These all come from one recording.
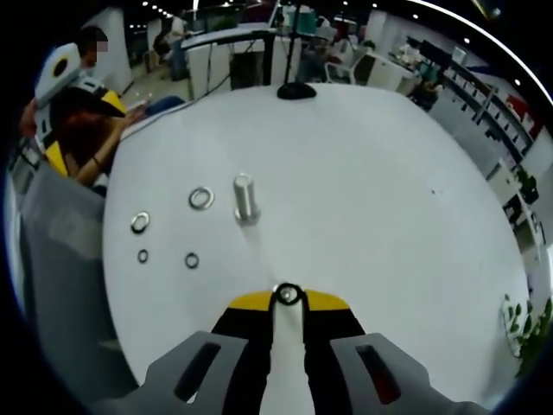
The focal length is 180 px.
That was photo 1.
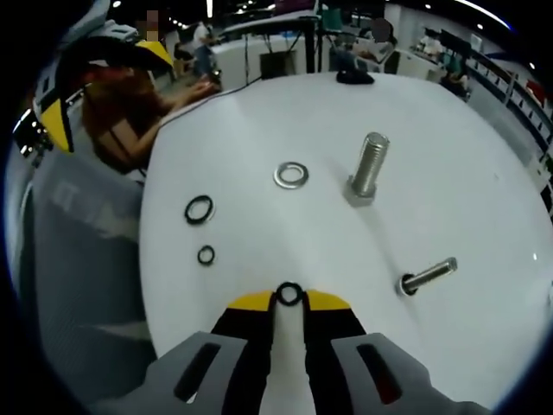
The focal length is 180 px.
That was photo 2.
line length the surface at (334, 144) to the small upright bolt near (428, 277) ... 0.181m
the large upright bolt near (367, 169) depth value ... 0.131m
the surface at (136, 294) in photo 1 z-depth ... 0.153m
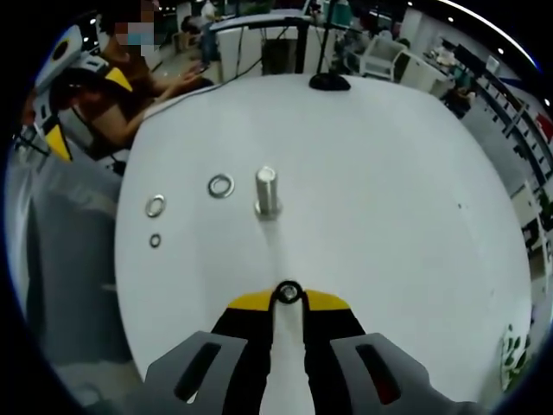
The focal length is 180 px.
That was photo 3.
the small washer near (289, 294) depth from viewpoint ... 0.129m
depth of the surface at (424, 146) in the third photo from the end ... 0.394m
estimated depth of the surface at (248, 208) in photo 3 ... 0.217m
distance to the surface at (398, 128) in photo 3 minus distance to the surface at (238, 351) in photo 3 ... 0.275m
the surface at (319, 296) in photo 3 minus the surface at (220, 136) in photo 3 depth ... -0.179m
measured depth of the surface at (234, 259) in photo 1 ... 0.196m
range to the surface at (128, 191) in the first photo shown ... 0.226m
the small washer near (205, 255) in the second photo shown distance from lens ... 0.148m
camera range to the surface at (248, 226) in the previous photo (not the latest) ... 0.160m
